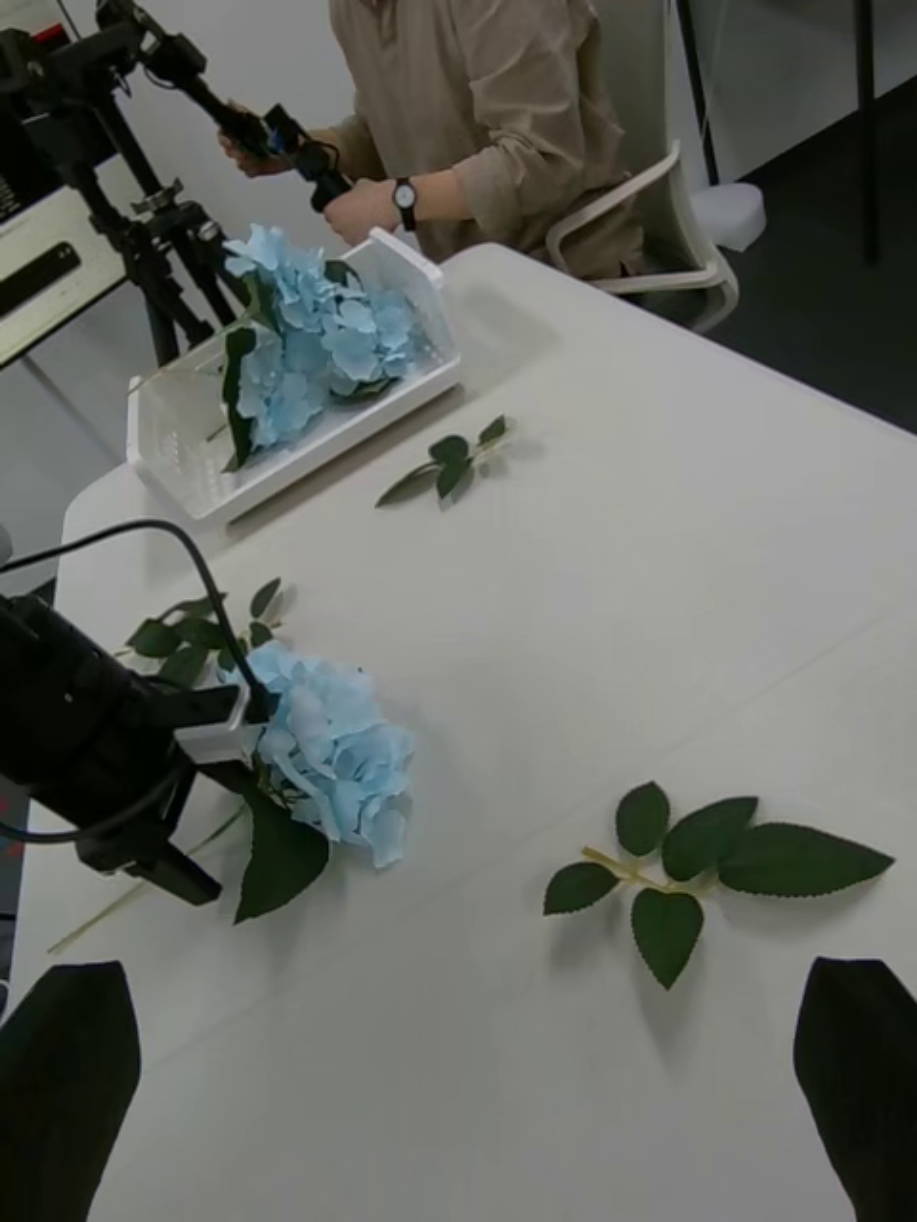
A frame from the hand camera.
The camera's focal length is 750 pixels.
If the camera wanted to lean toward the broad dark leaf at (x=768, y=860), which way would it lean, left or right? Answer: Right.
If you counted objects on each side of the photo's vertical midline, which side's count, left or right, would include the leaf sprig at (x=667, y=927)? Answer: Right.
